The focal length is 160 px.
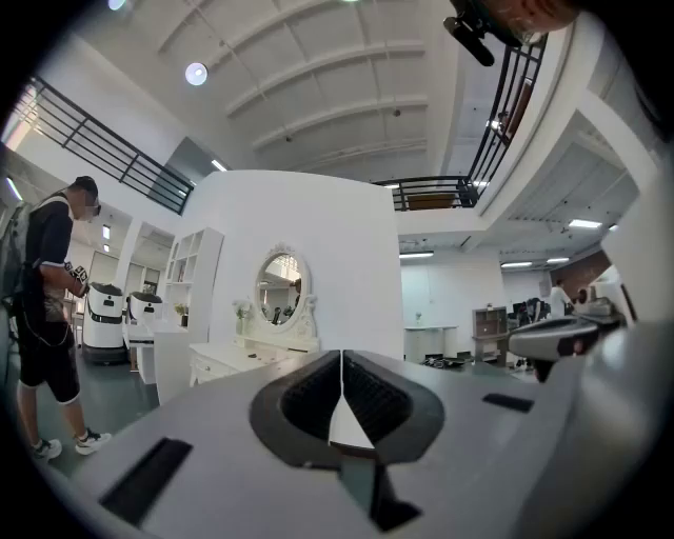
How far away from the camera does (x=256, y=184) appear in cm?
178.7

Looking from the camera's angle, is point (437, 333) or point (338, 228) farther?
point (437, 333)

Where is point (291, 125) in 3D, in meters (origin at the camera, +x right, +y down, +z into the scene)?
(-1.466, -4.336, 3.675)

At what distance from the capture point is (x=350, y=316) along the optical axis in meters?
1.018

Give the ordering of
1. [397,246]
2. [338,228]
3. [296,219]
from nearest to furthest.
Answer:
[397,246] → [338,228] → [296,219]

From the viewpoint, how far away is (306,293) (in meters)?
1.093

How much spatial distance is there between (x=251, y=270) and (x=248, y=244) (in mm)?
304

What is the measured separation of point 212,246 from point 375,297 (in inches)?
72.17

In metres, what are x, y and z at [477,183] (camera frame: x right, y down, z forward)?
(2.982, -1.876, 2.543)

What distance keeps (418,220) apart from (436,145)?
3.183 meters

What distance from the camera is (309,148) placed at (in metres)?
4.464

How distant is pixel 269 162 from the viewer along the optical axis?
4.940m

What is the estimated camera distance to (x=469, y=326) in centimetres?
297.3

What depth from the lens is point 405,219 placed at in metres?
2.658

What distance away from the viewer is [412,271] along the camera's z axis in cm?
377.8

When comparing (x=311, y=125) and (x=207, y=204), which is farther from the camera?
(x=311, y=125)

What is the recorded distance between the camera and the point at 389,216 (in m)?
1.145

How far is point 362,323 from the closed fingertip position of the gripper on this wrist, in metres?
0.931

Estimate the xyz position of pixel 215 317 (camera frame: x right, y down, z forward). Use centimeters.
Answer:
(-129.9, 49.7, 136.9)

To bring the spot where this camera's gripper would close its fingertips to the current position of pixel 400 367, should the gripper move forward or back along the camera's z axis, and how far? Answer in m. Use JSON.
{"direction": "back", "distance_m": 0.030}

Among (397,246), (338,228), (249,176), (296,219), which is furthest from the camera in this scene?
(249,176)

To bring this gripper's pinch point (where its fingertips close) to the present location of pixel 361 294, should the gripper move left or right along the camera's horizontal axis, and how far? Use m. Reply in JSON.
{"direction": "right", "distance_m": 0.136}

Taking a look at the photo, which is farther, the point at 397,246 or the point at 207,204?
the point at 207,204

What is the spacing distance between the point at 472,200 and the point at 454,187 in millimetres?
486

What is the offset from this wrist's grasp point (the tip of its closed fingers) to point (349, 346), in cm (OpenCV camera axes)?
(5.0, 44.3, 84.9)

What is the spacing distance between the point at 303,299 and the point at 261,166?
634.0cm

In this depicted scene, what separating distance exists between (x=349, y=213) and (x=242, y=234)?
1.193 m
